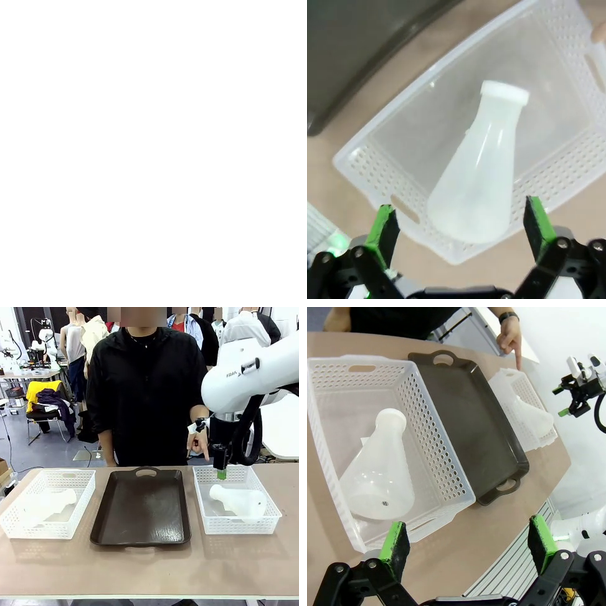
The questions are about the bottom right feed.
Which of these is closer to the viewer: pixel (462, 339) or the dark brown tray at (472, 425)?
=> The dark brown tray at (472, 425).
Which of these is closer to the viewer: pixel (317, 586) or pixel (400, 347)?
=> Pixel (317, 586).
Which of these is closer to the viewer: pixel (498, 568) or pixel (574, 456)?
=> Pixel (498, 568).
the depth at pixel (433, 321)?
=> 24.3 inches.
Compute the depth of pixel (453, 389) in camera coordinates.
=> 22.9 inches.
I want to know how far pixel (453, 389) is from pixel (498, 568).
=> 21.5 inches.
